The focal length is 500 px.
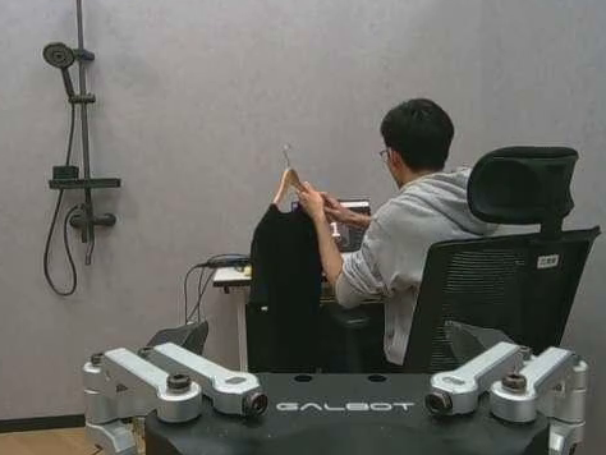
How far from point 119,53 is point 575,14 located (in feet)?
5.992

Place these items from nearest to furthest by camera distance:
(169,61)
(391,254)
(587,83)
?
(391,254) < (587,83) < (169,61)

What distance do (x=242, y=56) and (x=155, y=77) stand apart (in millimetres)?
401

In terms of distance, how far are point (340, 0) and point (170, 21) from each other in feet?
2.555

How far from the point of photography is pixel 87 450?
2.062 metres

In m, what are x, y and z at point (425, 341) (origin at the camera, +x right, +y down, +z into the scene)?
(0.273, 0.256, 1.127)

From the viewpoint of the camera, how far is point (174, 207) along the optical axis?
228.4cm

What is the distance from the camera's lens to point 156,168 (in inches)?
89.07

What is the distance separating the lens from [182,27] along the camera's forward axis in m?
2.223

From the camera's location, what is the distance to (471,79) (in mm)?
2373

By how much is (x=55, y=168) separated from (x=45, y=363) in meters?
0.899

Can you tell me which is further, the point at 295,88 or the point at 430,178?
the point at 295,88

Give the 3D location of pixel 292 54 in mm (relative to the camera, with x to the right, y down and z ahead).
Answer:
(-50, -797, 2280)

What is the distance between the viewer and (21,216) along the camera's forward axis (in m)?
2.220

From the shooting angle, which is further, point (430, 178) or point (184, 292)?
point (184, 292)

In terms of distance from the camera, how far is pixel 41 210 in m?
2.227

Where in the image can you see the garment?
(285, 276)

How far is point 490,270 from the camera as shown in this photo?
109.1 centimetres
